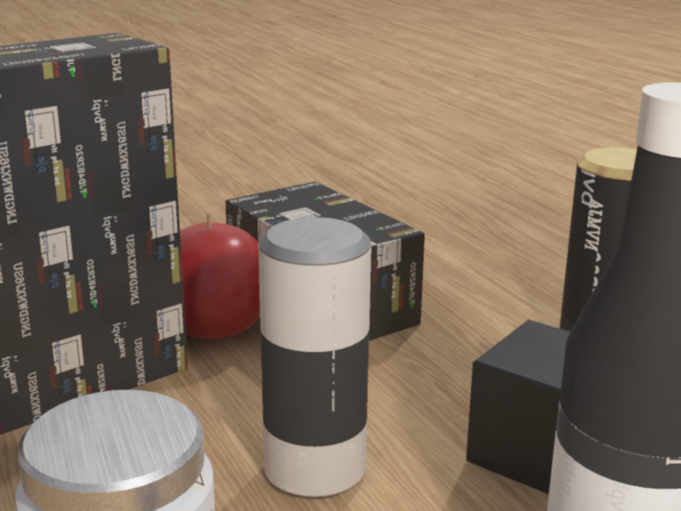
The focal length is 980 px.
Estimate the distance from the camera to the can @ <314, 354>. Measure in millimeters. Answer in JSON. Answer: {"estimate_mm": 454}
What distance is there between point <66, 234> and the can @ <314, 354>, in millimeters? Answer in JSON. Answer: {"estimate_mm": 165}
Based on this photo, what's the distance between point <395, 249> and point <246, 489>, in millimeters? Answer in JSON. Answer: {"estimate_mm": 202}
